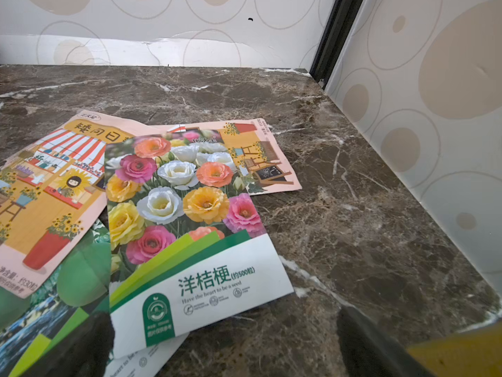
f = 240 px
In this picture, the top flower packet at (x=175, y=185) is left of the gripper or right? Left.
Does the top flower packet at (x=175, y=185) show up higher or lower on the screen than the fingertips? Higher.
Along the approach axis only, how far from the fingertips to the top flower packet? 0.124 metres.
